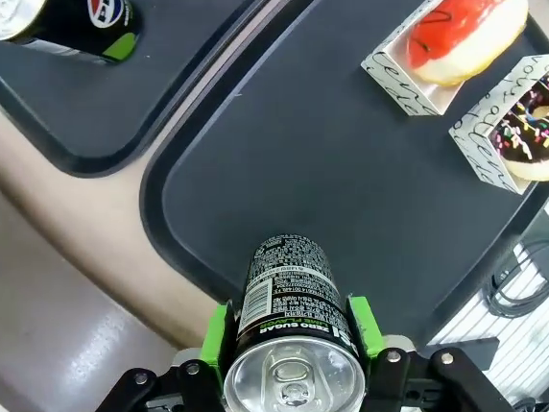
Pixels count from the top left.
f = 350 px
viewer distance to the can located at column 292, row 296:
0.13 meters
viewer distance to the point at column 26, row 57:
0.22 meters
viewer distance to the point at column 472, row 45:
0.14 meters
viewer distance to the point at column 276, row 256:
0.17 meters
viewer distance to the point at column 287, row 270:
0.15 meters
